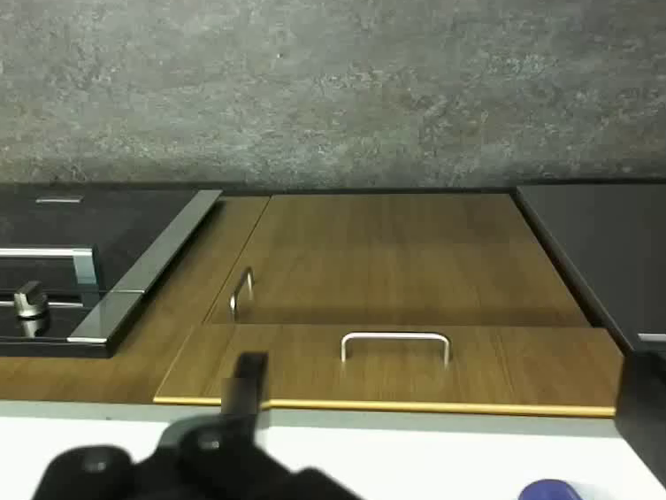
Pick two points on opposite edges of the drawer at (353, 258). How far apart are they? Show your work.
Physical span: about 43.0 cm
Endpoints: (240, 258), (550, 260)
Span in pixels = sqrt((550 - 240)^2 + (260 - 258)^2) = 310 px
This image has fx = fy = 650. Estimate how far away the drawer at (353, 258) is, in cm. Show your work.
Distance = focal length * physical span / span in pixels = 650 * 43.0 / 310 = 90.2 cm
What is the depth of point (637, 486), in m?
0.550
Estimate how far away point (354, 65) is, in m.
1.206
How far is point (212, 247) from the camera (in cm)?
97.6
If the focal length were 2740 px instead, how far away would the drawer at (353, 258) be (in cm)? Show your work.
Distance = focal length * physical span / span in pixels = 2740 * 43.0 / 310 = 380.1 cm
